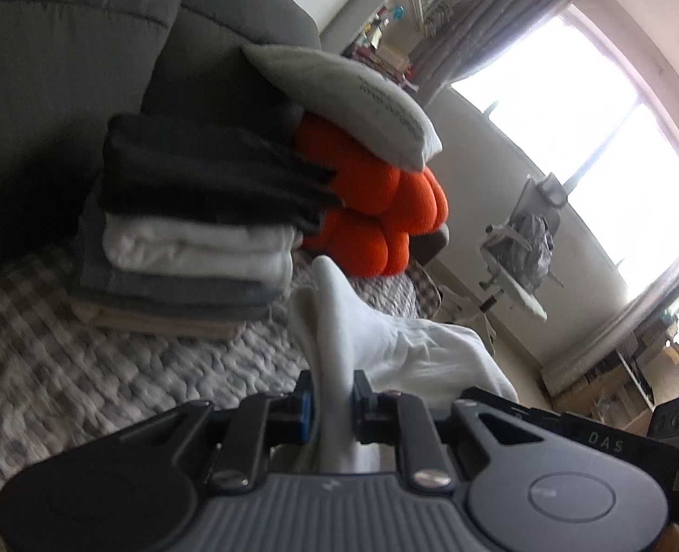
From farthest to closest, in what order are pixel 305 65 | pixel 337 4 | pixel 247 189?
pixel 337 4, pixel 305 65, pixel 247 189

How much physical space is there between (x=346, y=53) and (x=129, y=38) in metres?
1.174

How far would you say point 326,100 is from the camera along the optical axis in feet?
1.777

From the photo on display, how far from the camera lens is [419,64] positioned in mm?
1914

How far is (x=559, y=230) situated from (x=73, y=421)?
2.734 metres

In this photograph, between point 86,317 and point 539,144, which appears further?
point 539,144

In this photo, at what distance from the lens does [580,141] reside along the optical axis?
1946 mm

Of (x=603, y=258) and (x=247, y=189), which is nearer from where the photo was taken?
(x=247, y=189)

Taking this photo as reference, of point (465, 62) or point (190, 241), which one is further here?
point (465, 62)

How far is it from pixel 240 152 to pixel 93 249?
0.172 meters

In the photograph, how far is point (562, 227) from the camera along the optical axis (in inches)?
84.61

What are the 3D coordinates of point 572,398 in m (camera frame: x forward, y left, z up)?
(2.140, -1.844, -0.929)

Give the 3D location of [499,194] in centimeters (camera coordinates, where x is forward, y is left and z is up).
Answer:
(222.6, -113.6, 58.7)

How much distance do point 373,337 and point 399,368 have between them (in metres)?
0.031

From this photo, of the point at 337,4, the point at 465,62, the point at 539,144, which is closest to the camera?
the point at 337,4

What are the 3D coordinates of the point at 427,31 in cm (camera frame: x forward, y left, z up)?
(171.2, -55.6, 153.8)

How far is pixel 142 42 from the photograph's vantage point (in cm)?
30.5

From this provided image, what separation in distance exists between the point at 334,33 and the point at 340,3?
14.2 cm

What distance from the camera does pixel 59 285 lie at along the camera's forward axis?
10.73 inches

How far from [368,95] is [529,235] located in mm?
1658

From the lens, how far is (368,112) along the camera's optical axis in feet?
1.728

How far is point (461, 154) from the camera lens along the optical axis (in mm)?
2199

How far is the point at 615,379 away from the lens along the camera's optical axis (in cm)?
199.0
